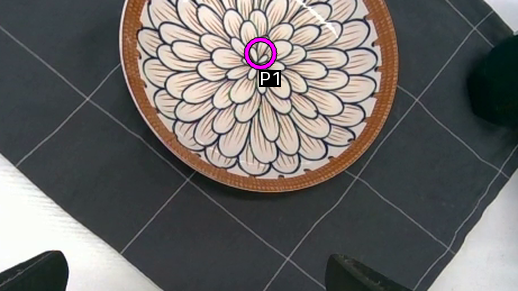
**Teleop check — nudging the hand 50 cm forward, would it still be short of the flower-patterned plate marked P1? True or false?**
false

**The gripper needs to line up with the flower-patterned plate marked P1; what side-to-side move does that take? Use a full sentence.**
The lateral move that lines the hand up with the flower-patterned plate marked P1 is 4.1 cm to the right.

